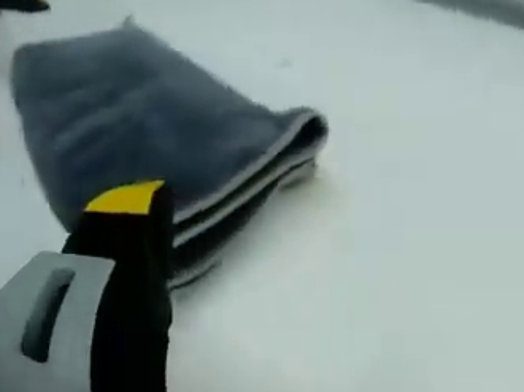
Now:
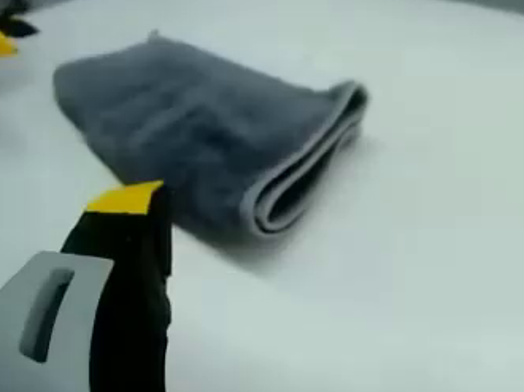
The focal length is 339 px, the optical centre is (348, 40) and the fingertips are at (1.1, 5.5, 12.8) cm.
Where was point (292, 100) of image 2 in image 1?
[238, 120]
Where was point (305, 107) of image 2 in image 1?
[250, 130]
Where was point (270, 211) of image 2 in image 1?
[176, 258]
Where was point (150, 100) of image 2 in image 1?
[89, 98]
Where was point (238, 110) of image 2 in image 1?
[174, 123]
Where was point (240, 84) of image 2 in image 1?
[186, 93]
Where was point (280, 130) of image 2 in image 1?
[213, 155]
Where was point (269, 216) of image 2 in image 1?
[176, 263]
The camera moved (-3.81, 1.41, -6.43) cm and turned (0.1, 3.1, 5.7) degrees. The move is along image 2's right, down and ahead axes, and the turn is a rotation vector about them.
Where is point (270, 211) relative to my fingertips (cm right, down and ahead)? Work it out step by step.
Match in image 1: (176, 258)
Lens distortion: too large to triangulate
Depth ≈ 17.8 cm
Right of the camera ≈ -4.6 cm
Down from the camera ≈ 10.1 cm
From the fingertips = (right, down, depth) − fingertips = (-4.6, 10.1, 17.8) − (1.1, 5.5, 12.8) = (-5.7, 4.6, 5.0) cm
If I closed now, would that point be between the fingertips? no
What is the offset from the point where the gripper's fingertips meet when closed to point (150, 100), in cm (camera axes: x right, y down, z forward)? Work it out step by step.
Match in image 1: (89, 98)
Lens distortion: too large to triangulate
Depth ≈ 26.7 cm
Right of the camera ≈ -18.0 cm
Down from the camera ≈ 5.5 cm
From the fingertips = (right, down, depth) − fingertips = (-18.0, 5.5, 26.7) − (1.1, 5.5, 12.8) = (-19.1, 0.0, 13.9) cm
If I closed now, would that point be between the fingertips? no
